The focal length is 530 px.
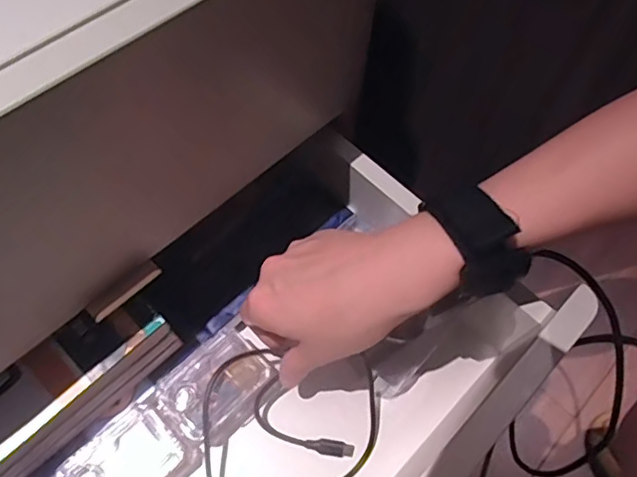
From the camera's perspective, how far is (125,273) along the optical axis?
311 mm

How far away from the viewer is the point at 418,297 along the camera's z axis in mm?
258

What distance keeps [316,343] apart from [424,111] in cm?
25.6

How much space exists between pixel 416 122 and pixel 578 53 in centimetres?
13.6

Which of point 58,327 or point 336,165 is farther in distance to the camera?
point 336,165

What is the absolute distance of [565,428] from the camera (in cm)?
55.4

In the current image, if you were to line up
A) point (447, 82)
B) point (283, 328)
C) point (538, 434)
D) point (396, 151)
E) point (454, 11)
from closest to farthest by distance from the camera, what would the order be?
point (283, 328) < point (454, 11) < point (447, 82) < point (396, 151) < point (538, 434)

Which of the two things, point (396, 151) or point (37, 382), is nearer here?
point (37, 382)

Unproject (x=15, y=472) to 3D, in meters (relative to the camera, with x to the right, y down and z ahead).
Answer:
(-0.187, 0.144, 0.324)

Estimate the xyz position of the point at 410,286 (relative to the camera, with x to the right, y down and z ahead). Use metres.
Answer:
(0.045, 0.023, 0.257)

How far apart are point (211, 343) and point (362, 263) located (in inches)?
6.28

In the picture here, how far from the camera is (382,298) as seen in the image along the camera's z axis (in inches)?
10.27

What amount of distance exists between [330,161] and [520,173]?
17.6cm

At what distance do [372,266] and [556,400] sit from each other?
41.8cm

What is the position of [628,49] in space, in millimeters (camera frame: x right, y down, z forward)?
(227, -139, 386)

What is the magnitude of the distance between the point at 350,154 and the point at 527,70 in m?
0.158

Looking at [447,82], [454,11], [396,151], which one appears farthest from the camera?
[396,151]

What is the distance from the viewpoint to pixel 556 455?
0.537 meters

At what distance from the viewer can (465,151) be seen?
46.5 cm

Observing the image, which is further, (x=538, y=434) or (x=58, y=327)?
(x=538, y=434)

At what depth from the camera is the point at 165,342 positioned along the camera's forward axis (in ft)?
1.147

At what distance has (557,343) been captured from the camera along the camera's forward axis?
1.012 ft

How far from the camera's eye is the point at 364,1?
336 mm
